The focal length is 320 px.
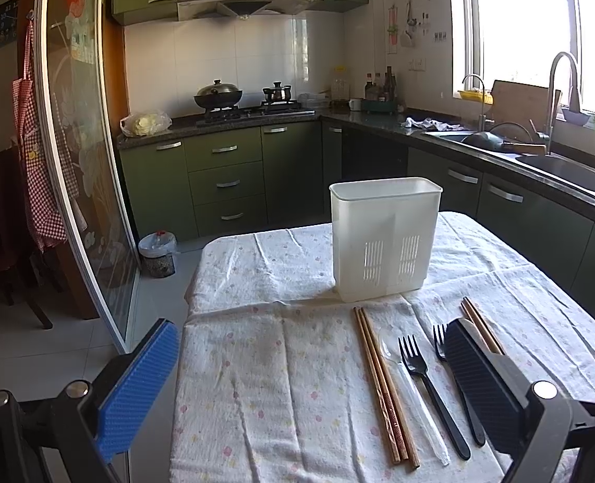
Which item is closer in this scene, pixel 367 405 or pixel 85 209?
pixel 367 405

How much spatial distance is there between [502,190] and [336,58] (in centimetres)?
208.6

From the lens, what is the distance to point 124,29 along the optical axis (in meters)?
1.71

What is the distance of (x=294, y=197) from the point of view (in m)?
2.17

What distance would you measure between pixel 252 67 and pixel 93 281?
190.5cm

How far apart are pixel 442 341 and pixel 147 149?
5.979 ft

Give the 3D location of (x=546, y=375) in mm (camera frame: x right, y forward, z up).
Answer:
(300, 278, -167)

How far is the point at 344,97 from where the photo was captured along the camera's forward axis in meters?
2.40

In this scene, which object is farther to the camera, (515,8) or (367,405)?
(515,8)

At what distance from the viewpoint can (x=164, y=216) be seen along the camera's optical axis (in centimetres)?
191.2

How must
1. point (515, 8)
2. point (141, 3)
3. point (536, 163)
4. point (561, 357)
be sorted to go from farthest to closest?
point (141, 3) > point (515, 8) > point (536, 163) > point (561, 357)

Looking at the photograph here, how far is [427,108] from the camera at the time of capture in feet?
5.78

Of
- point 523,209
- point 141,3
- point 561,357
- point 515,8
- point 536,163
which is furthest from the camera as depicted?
point 141,3

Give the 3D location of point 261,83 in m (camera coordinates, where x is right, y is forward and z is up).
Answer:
(-0.286, 2.246, 1.209)

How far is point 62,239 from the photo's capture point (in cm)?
109.3

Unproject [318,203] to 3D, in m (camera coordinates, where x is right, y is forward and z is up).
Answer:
(0.146, 2.252, 0.268)

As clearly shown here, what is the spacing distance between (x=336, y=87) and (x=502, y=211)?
1.96 metres

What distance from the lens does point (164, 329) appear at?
0.347ft

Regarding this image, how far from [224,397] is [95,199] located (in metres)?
1.31

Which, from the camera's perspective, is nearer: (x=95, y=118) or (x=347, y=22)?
(x=95, y=118)

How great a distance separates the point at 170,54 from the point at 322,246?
2.14 metres

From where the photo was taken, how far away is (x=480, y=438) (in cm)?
23.5

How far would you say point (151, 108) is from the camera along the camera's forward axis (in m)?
2.05
